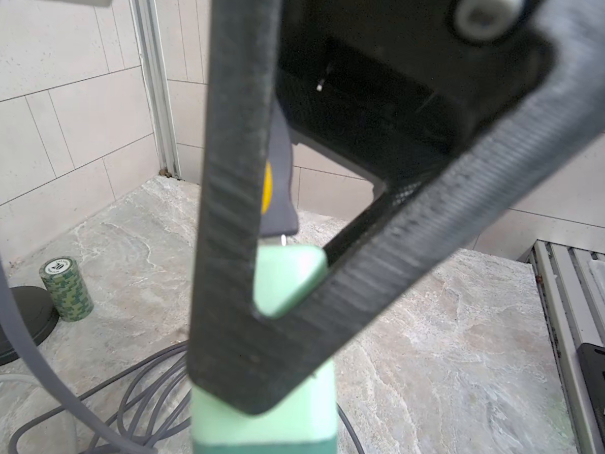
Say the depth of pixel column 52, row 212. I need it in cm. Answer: 52.7 centimetres.
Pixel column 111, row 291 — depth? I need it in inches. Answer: 16.8 inches.
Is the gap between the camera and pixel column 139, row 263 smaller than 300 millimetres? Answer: No.
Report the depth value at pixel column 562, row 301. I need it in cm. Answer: 48.4 centimetres.
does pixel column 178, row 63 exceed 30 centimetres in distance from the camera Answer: Yes.
